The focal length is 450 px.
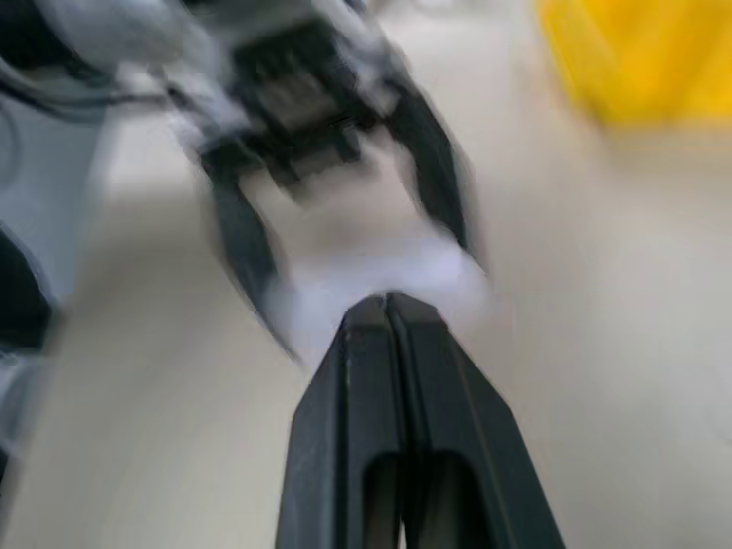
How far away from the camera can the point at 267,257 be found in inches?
5.49

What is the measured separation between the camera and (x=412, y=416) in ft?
0.203

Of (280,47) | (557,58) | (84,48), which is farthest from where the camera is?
(557,58)

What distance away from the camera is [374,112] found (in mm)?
154

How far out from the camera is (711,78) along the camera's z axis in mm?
232

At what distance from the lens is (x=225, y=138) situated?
0.149 meters

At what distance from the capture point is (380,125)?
6.23 inches

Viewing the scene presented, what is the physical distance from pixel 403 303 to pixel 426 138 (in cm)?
8.3

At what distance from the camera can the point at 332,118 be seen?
0.152 m

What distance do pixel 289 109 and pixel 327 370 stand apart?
0.105 metres

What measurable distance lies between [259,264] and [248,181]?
3.3 centimetres

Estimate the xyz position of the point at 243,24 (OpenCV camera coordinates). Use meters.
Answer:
(-0.036, -0.078, 0.140)

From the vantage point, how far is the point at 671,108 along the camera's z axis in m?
0.246

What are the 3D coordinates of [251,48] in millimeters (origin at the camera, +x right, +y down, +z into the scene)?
(-33, -69, 138)

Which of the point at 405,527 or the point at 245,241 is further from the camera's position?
the point at 245,241

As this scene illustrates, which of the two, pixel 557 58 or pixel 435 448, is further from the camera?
pixel 557 58

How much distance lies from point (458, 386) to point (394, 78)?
119 millimetres

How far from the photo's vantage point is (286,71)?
14.1cm

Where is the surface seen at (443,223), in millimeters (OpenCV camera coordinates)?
(27, -16, 147)

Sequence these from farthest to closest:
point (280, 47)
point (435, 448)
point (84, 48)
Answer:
point (84, 48)
point (280, 47)
point (435, 448)

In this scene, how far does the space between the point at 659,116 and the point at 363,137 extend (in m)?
0.194

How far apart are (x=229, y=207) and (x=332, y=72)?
0.054 m
